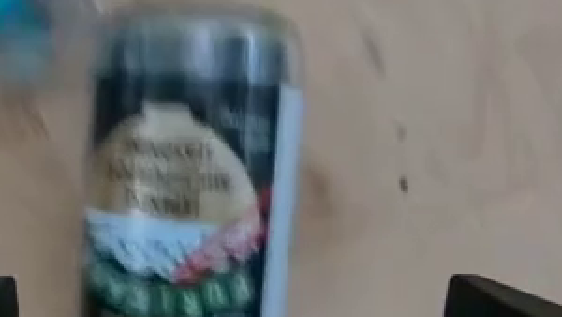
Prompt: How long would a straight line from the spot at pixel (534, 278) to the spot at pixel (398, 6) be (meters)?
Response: 0.102 meters

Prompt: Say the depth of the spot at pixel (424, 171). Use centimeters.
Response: Its depth is about 21.4 centimeters.

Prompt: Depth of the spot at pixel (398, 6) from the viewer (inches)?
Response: I'd say 8.4 inches.

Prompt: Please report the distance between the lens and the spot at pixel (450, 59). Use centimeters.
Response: It's roughly 21.5 centimeters from the lens.

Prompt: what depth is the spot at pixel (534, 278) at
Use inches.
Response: Depth: 8.6 inches.

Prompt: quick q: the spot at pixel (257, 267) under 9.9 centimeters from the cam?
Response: no

